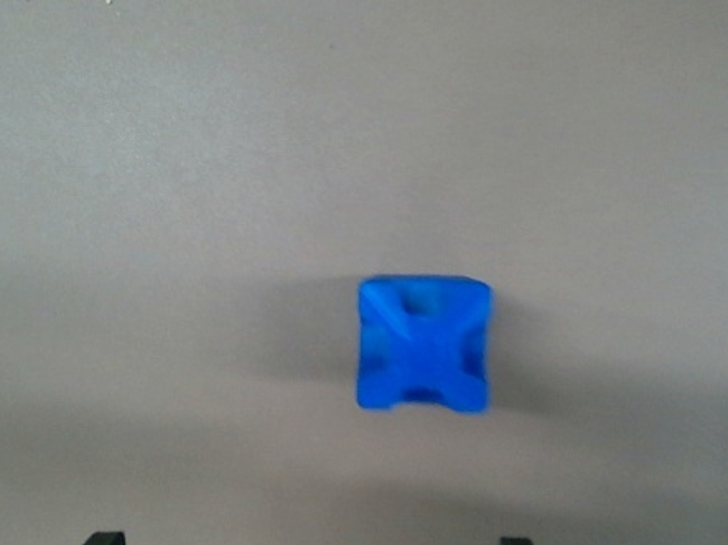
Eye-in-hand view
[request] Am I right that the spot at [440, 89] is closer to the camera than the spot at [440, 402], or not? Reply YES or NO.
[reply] NO.
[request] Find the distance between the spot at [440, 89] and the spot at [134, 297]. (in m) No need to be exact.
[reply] 0.18 m.
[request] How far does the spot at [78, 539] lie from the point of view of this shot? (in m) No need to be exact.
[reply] 0.31 m.
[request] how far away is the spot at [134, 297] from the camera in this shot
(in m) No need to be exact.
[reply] 0.31 m.
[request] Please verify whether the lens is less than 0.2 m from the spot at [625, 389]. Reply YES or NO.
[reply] NO.
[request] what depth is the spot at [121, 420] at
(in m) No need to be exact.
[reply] 0.31 m.
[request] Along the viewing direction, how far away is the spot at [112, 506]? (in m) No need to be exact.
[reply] 0.31 m.
